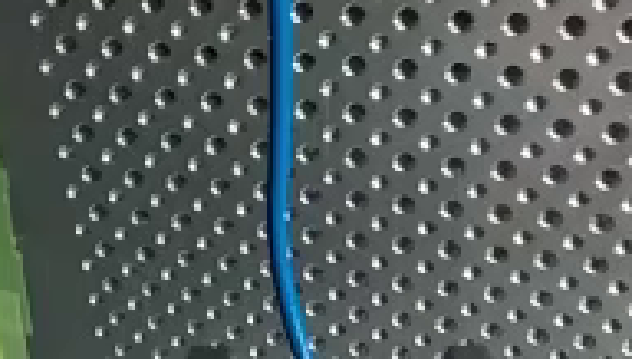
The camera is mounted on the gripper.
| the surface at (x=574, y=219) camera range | 0.395 meters |
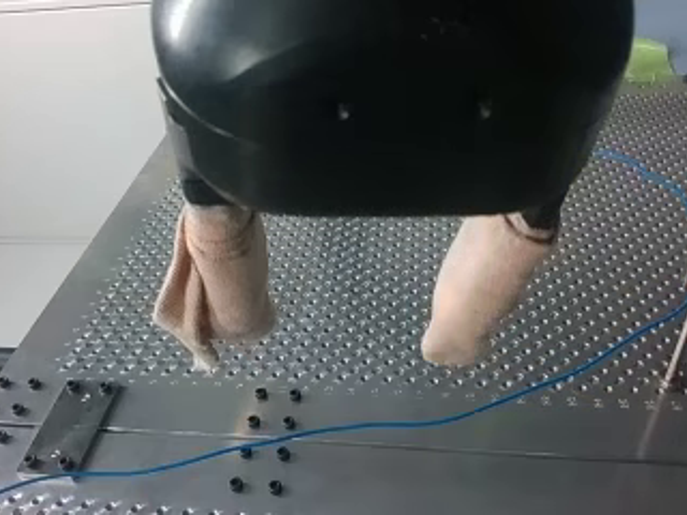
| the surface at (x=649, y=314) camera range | 0.616 meters |
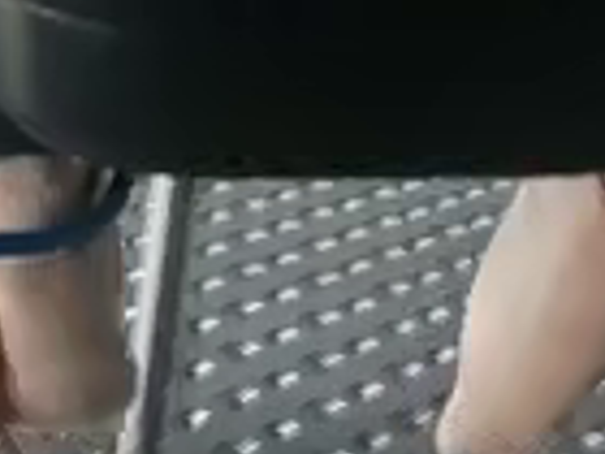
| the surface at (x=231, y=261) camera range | 0.355 meters |
